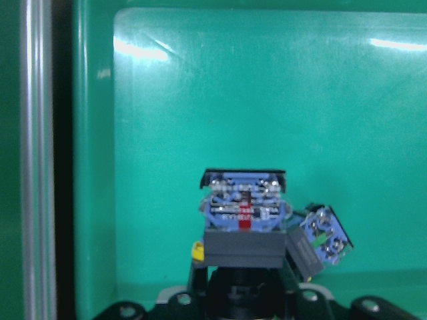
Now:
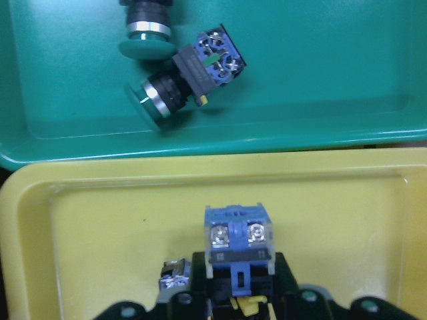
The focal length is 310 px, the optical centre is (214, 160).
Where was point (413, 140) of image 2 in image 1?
out of view
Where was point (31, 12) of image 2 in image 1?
[135, 175]
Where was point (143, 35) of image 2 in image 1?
hidden
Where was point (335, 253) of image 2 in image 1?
out of view
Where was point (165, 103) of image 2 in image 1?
hidden
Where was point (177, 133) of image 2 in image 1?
hidden
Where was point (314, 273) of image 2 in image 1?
out of view
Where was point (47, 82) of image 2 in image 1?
[142, 243]
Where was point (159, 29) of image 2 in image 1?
hidden
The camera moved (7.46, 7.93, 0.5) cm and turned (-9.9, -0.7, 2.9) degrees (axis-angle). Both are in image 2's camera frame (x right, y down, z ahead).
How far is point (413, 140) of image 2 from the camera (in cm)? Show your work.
Same point in image 1: out of view, so can't triangulate
Estimated depth ≈ 21.8 cm
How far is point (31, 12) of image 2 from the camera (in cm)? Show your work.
Same point in image 1: (135, 175)
Lens distortion: small
Corrected for the turn = (135, 175) rotated by (9.9, 0.7, -2.9) degrees = (138, 125)
Disparity in y = 125 - 12 = 113 px
Pixels from centre = 125 - 160 = -35 px
Depth = (focal length * move down - pixels from centre * move ahead) / disparity = (310 * 7.93 - (-35) * 0.5) / 113 = (2458.3 - (-17.5)) / 113 = 2475.8 / 113 = 21.9 cm
